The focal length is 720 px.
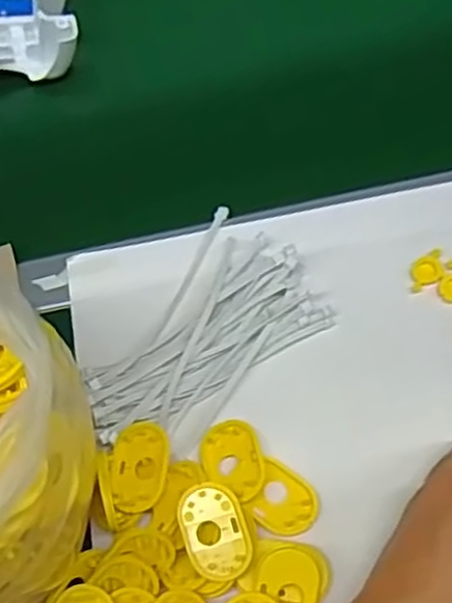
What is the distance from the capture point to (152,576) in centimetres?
38.3

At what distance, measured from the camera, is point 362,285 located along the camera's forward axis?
1.581 ft

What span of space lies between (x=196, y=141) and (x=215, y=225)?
18.3 centimetres

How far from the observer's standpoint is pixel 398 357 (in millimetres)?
467

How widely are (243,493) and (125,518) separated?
7.1cm

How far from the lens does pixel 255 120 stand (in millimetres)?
684

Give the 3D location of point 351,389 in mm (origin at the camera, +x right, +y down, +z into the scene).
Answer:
(78, 57, 463)

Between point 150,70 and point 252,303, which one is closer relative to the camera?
point 252,303

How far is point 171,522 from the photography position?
40.4 cm

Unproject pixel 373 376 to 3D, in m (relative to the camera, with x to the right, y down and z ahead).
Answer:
(0.091, 0.049, 0.465)

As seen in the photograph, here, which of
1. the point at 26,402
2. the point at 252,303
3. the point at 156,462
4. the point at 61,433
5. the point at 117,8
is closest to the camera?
the point at 26,402

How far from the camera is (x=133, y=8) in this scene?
631 millimetres

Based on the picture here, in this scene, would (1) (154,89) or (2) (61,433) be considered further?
(1) (154,89)

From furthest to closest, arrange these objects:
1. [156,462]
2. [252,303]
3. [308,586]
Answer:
[252,303] → [156,462] → [308,586]

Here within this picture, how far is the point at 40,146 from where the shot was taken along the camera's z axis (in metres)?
0.639

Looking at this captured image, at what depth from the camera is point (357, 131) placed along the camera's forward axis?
698 mm

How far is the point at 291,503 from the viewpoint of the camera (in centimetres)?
41.9

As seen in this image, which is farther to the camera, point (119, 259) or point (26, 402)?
point (119, 259)

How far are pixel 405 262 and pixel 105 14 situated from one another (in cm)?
31.5

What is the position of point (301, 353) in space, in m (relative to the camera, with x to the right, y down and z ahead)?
(0.046, 0.035, 0.466)

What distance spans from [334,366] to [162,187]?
272 mm

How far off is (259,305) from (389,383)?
94 millimetres

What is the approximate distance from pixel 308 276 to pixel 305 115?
248 mm
